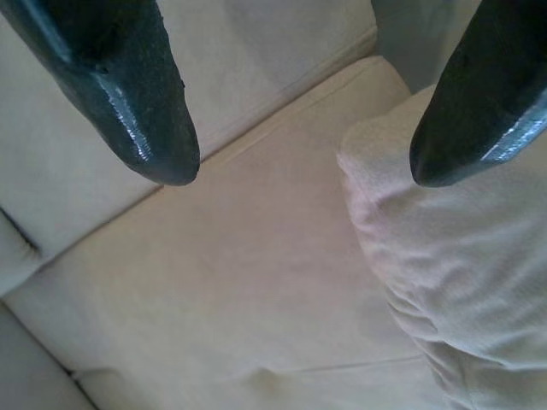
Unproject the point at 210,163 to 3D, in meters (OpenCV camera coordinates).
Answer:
(-0.070, -0.042, 0.389)

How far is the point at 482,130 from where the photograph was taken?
0.07 metres

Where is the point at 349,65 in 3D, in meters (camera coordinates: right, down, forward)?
(0.071, -0.125, 0.319)

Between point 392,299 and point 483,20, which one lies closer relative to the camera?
point 483,20

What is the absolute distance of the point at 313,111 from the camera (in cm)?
32.7

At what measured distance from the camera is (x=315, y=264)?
38.7cm

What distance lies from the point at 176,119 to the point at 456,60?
0.07 meters

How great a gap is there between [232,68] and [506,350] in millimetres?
287

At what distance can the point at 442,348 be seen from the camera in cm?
19.6

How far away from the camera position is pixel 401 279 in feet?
0.62

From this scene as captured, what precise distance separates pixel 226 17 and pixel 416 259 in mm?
246

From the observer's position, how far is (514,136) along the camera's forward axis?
68 millimetres

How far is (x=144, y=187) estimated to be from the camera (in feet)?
1.49

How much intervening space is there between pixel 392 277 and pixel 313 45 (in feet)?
0.71

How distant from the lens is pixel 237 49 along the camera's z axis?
0.31 m

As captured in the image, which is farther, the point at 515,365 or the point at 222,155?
the point at 222,155

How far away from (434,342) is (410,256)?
0.06 metres

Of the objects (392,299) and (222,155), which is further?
(222,155)

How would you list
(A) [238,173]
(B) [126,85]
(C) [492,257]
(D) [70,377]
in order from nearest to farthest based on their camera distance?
1. (B) [126,85]
2. (C) [492,257]
3. (A) [238,173]
4. (D) [70,377]

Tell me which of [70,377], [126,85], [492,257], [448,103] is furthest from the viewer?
[70,377]

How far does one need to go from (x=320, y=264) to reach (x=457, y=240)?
0.23 meters

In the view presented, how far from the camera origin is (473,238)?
15.7 centimetres

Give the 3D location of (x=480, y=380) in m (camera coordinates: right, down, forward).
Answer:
(0.111, 0.096, 0.186)
